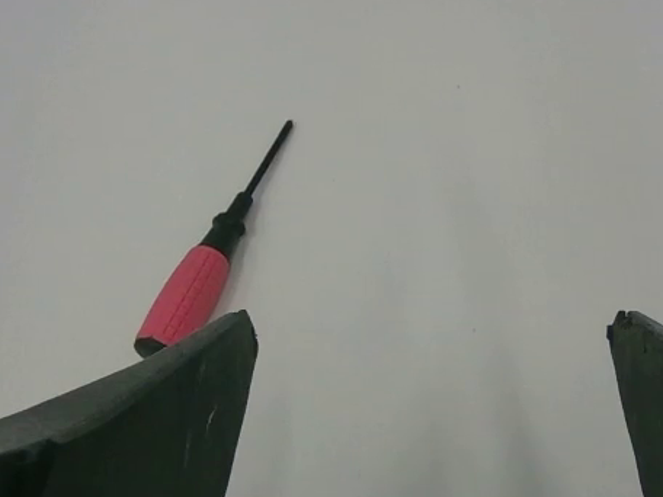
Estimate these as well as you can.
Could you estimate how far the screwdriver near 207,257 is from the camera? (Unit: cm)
It's 29.9 cm away.
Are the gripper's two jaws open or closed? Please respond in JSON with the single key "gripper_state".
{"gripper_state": "open"}
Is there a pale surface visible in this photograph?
Yes, a pale surface is visible.
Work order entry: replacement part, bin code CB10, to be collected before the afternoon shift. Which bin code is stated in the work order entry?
Bin code CB10.
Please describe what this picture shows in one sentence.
The picture shows a screwdriver with a red and black handle lying on a plain, light-coloured surface, with two dark gripper jaws visible at the lower edges.
